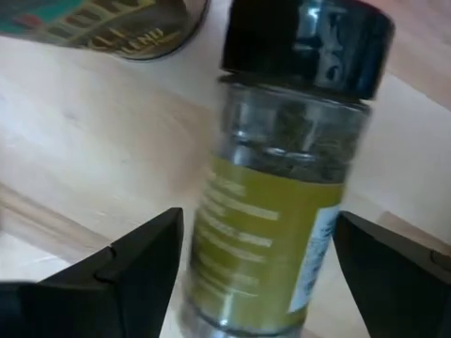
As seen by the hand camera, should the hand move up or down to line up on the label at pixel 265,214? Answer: up
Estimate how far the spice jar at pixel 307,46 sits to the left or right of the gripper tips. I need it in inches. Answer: 0.3 right
